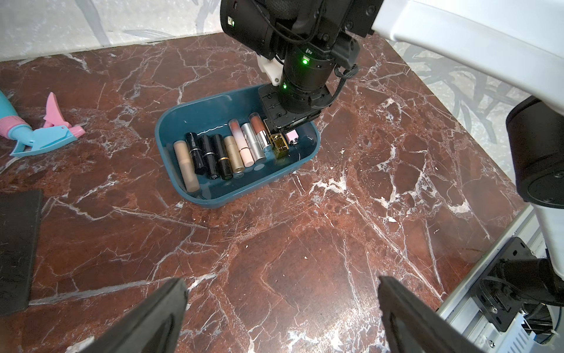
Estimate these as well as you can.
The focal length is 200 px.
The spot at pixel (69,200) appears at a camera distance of 286 mm.
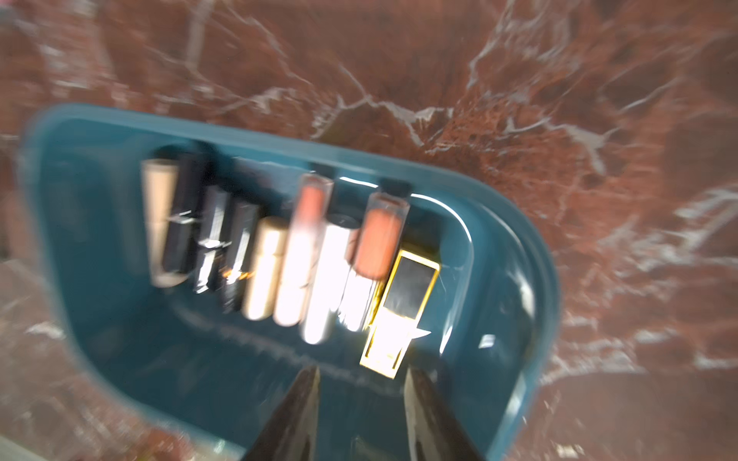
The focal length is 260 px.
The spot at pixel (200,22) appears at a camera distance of 153 mm.
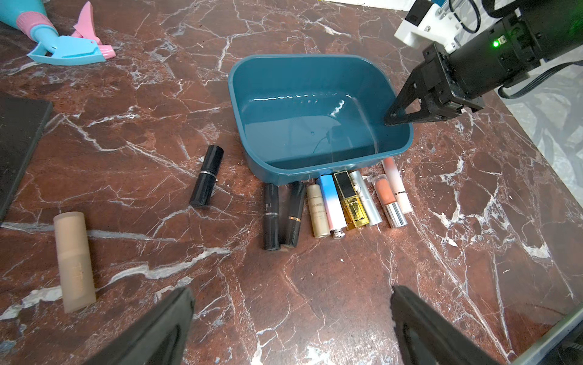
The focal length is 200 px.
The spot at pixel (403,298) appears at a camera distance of 84 mm.
